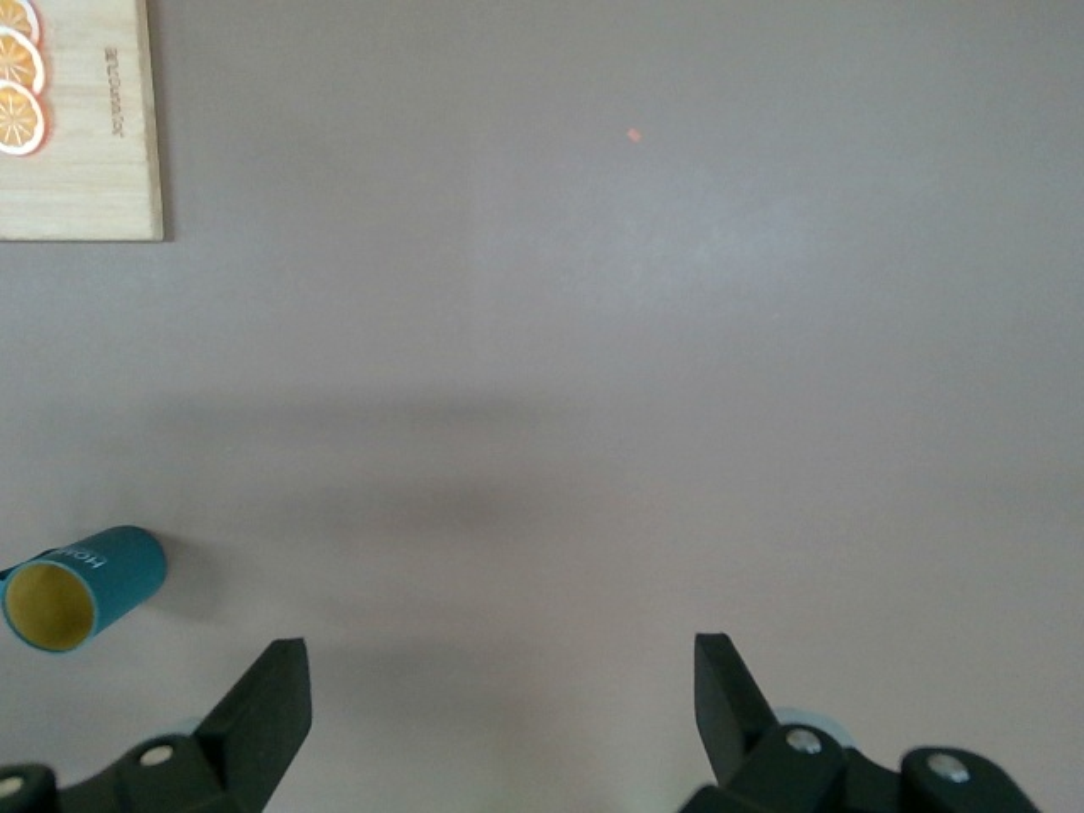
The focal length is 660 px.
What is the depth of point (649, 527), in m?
0.599
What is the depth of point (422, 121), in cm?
55.2
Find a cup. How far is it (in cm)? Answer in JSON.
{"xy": [65, 593], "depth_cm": 58.2}
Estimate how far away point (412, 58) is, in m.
0.544
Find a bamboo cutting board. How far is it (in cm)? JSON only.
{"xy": [88, 185], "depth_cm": 55.6}
